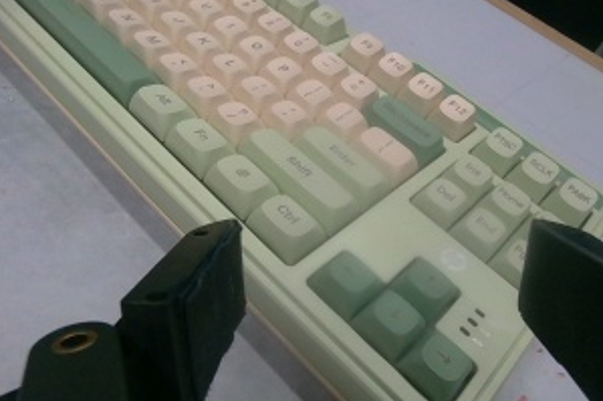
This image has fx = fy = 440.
### Reading across the image the way English is read, which one comes later, the Ctrl key located at (x=281, y=222) or the green space bar?
the Ctrl key

### Should a gripper that must stay clear of the Ctrl key located at (x=281, y=222) avoid moving right from the green space bar, as seen by the camera?
yes

